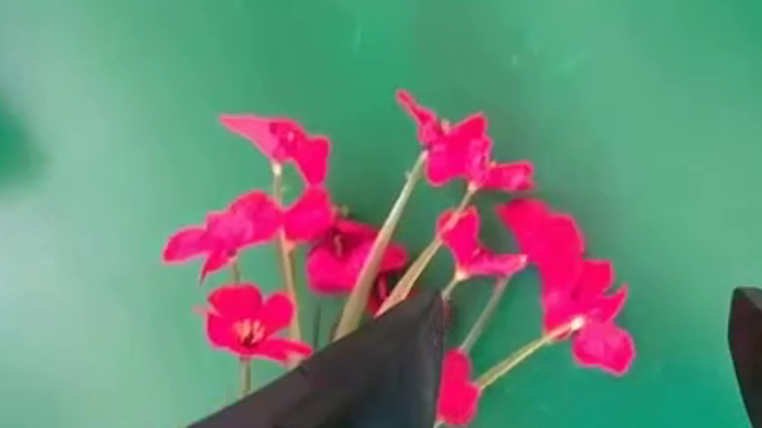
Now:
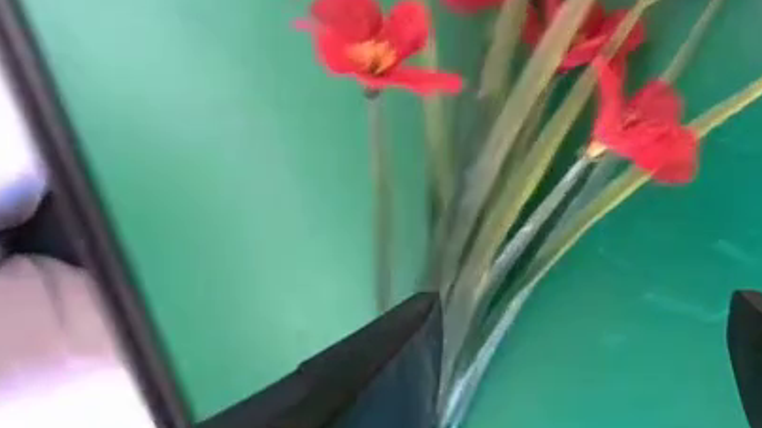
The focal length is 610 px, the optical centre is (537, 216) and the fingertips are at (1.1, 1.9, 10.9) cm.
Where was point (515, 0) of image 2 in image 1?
[361, 289]
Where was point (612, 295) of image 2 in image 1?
out of view
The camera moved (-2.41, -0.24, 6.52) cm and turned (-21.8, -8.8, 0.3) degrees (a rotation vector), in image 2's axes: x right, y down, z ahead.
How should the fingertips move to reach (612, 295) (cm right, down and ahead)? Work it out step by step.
Match in image 1: out of view, so can't triangulate
Estimated depth ≈ 16.4 cm
Right of the camera = (x − centre x) × depth / focal length = (612 − 537) × 16.4 / 610 = 2.0 cm
Down from the camera = (y − centre y) × depth / focal length = (295 − 216) × 16.4 / 610 = 2.1 cm
From the fingertips = (right, down, depth) − fingertips = (2.0, 2.1, 16.4) − (1.1, 1.9, 10.9) = (0.9, 0.2, 5.5) cm
Between the fingers? no
